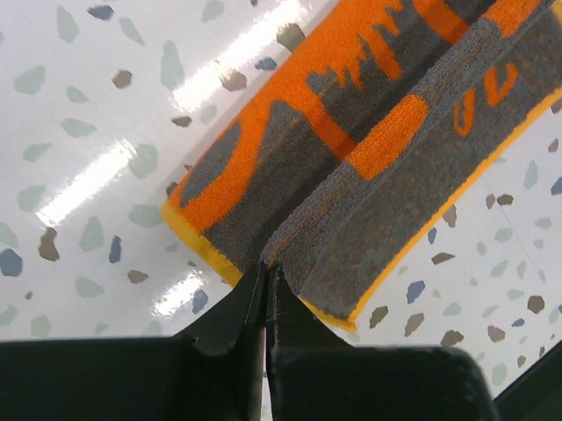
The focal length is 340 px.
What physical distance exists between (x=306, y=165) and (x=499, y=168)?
14.2cm

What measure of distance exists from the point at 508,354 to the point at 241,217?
25.1cm

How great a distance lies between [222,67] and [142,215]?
3.68 inches

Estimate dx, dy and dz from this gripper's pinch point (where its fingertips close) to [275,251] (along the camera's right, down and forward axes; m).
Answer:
(0.003, -0.008, 0.002)

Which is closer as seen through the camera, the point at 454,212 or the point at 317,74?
the point at 317,74

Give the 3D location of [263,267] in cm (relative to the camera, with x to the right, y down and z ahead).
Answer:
(-0.9, 2.1, 13.6)

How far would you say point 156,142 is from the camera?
18.6 cm

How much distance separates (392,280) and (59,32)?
0.240 meters

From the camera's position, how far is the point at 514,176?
24.1 centimetres

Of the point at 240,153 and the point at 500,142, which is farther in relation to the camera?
the point at 500,142

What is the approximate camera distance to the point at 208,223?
7.60 inches

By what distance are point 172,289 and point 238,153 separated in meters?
0.091

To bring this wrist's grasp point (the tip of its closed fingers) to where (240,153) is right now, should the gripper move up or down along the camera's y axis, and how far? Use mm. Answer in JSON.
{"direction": "up", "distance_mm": 58}

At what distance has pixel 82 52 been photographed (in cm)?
17.0

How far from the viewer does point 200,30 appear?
7.03 inches

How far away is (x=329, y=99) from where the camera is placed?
19.5 cm

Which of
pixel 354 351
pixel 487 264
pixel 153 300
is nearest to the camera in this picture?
pixel 354 351

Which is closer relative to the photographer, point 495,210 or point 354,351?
point 354,351

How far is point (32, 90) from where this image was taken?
16.9 centimetres

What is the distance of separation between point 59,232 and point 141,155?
6.2 cm

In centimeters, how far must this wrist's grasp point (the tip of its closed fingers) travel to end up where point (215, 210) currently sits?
6.1

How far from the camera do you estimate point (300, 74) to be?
190 millimetres

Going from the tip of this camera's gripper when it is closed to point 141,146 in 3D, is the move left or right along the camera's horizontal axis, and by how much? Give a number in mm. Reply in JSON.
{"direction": "left", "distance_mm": 71}

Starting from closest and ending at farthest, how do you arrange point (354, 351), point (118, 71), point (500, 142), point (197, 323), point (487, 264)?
1. point (354, 351)
2. point (197, 323)
3. point (118, 71)
4. point (500, 142)
5. point (487, 264)

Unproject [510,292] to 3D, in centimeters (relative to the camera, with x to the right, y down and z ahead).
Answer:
(17.4, 6.2, 26.4)

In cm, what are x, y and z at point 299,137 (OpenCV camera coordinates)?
(0.7, -4.3, 19.5)

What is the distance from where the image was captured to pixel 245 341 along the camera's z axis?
7.1 cm
